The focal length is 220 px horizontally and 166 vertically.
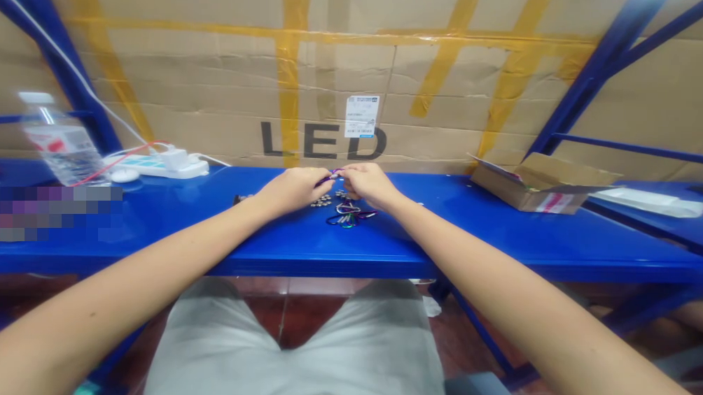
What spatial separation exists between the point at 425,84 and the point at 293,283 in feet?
3.952

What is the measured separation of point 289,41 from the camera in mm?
407

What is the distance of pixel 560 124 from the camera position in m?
0.588

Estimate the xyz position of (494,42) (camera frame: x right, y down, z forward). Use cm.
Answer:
(29.1, -42.2, 45.1)

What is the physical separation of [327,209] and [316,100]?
1.134 ft

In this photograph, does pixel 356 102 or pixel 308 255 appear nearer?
pixel 308 255

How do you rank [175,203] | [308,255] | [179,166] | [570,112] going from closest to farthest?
[308,255]
[179,166]
[175,203]
[570,112]

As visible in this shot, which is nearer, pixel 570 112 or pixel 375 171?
pixel 375 171

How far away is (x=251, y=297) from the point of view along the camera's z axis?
40.46 inches

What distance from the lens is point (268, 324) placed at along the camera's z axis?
0.936 m

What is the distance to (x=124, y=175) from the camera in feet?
1.405

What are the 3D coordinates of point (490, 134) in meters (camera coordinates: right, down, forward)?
(0.361, -0.222, 0.608)

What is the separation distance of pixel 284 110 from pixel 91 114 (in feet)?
1.472

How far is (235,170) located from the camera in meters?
0.582

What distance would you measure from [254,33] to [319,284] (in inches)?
49.92

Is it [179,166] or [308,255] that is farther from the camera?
[179,166]

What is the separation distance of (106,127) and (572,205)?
105.8cm

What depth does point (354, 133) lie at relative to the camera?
561 mm

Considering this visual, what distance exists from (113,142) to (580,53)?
111.3 cm

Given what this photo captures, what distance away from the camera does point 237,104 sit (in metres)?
0.473

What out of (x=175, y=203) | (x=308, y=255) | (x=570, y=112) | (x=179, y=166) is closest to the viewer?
(x=308, y=255)

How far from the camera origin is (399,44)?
433 mm

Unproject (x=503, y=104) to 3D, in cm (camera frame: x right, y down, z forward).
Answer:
(36.3, -29.9, 55.1)
